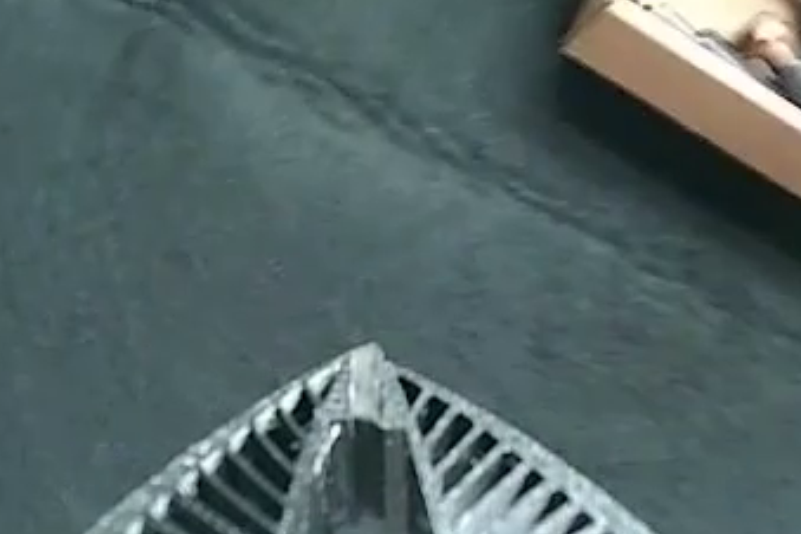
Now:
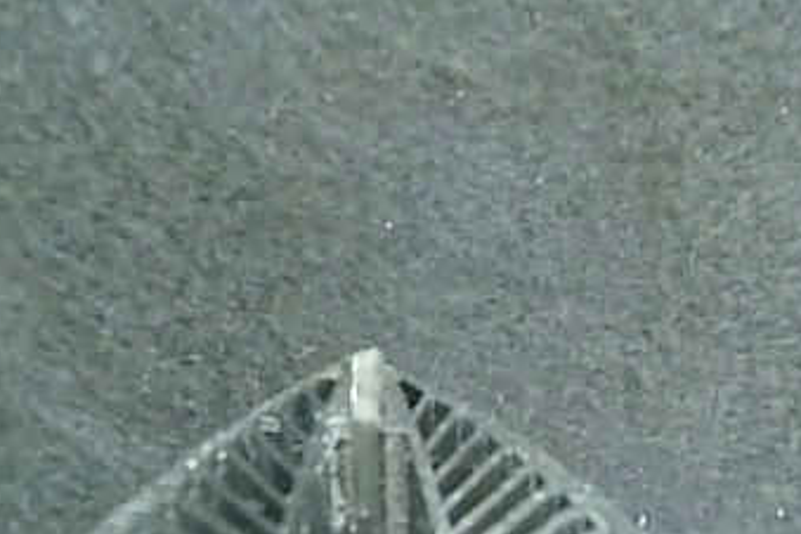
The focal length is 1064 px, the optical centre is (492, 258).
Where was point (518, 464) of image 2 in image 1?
moved
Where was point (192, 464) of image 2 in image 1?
on the gripper
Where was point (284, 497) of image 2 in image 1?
on the gripper
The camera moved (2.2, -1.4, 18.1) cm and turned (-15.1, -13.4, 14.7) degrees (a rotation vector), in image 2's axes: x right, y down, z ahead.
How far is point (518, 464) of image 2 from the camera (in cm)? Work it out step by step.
In image 1: it moved, so can't triangulate
Estimated depth: about 10.6 cm
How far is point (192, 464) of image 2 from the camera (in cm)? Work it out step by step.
In image 1: it moves with the camera, so can't triangulate
Estimated depth: about 10.1 cm
